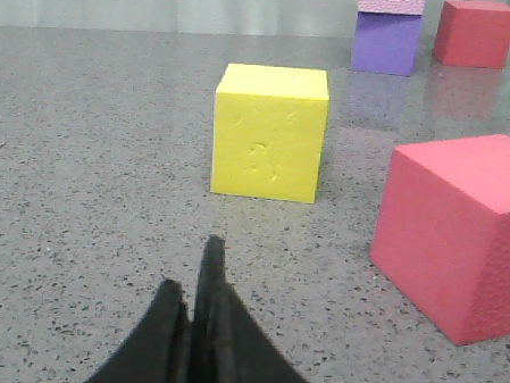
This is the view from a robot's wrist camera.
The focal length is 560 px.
(1) Suppose a gust pushed the red cube seen at (475, 33) leftward in the camera's view. Would that bring it nearer to the yellow cube seen at (270, 118) side to side?
Solution: yes
(2) Scanning upward from the bottom edge of the image, which of the red cube seen at (475, 33) or the yellow cube seen at (270, 118) do you hit first?
Solution: the yellow cube
(3) Shifting the yellow cube seen at (270, 118) which way, right or left in the camera view, would widen the horizontal gap between it and the red cube seen at (475, 33)?
Solution: left
(4) Switching sharp focus from the yellow cube seen at (270, 118) to the red cube seen at (475, 33), should the focus distance move nearer or farther?
Solution: farther
